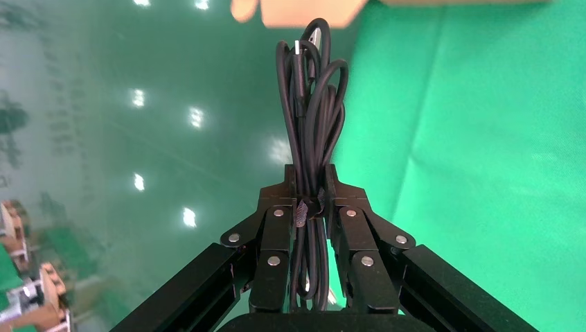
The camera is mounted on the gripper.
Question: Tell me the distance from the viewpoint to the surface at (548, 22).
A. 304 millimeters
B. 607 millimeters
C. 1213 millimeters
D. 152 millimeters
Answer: A

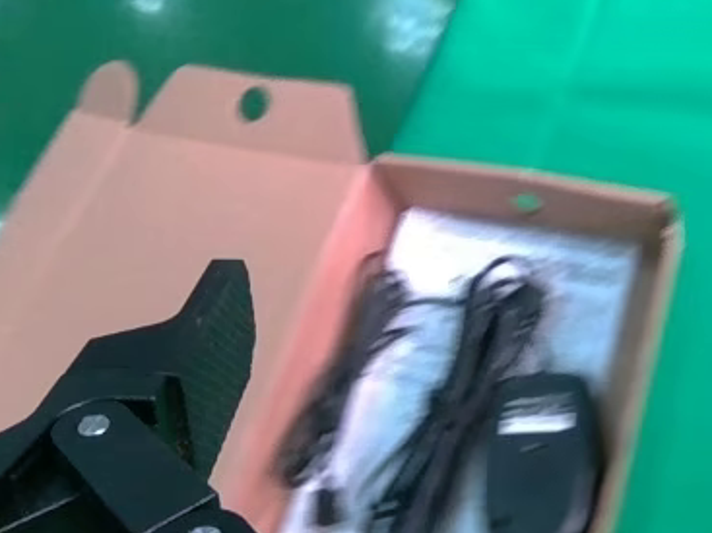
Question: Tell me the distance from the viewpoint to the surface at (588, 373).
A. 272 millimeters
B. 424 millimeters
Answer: B

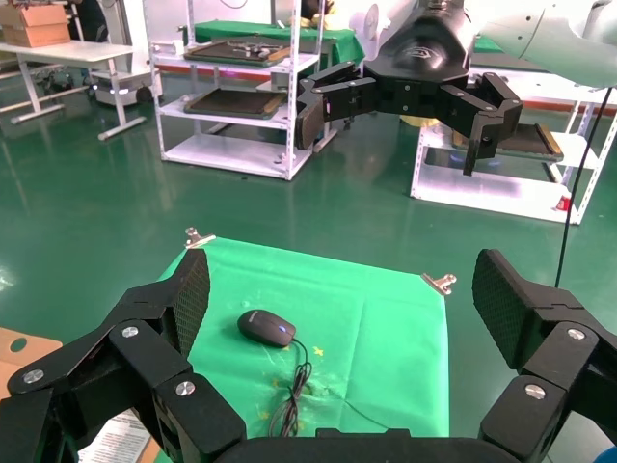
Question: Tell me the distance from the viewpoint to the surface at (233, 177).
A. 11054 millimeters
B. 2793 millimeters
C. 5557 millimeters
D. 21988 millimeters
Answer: B

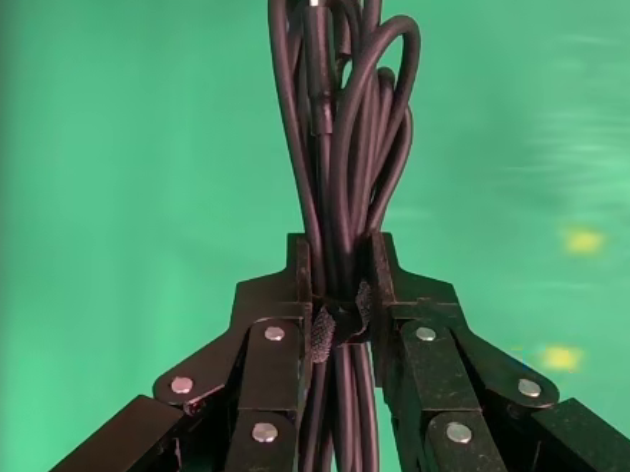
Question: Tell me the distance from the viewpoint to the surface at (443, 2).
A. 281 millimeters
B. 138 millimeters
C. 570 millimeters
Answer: A

